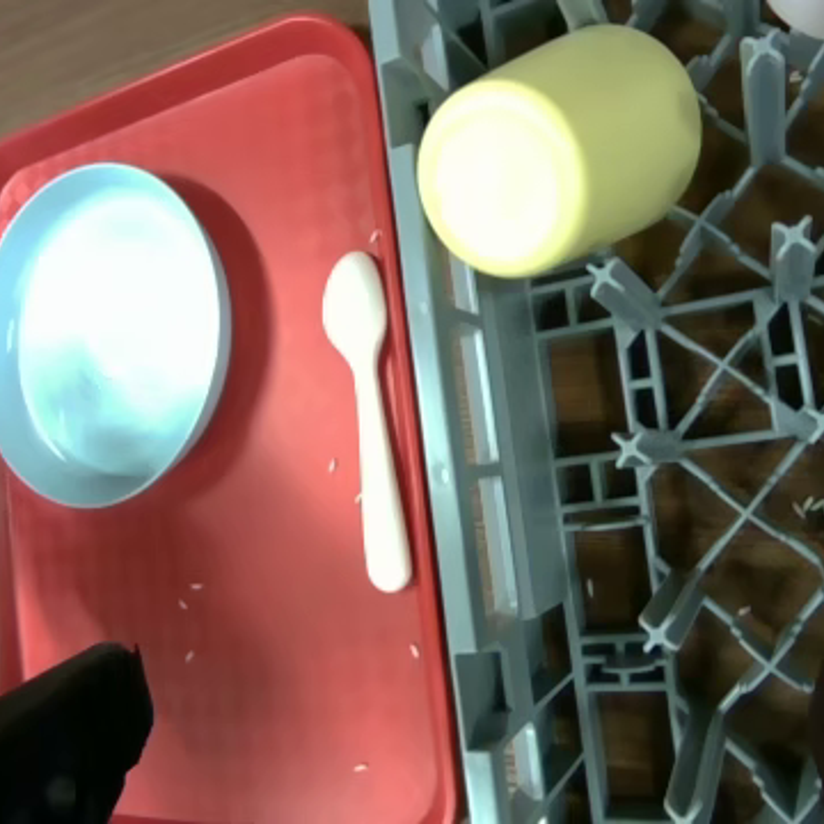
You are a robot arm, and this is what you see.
1. Would the yellow cup survive a crop that discards the left half of the image?
yes
2. From the viewpoint of someone looking out from the camera, is the yellow cup on their right or left?
right
